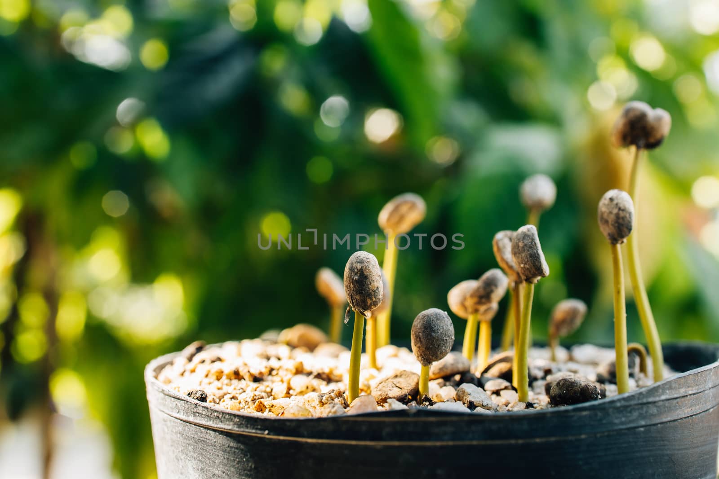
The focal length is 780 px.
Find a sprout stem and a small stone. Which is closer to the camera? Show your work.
Sprout stem: pixel (640, 281), depth ≈ 16.2 cm
Small stone: pixel (573, 391), depth ≈ 14.0 cm
Compare the depths: 14.0 < 16.2
Closer: small stone
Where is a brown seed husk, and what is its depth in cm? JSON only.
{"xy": [363, 283], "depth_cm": 13.2}
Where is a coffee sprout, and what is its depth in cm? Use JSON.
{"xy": [642, 138], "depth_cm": 16.1}
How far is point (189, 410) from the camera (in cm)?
13.8
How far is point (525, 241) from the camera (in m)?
0.136
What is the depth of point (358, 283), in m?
0.132
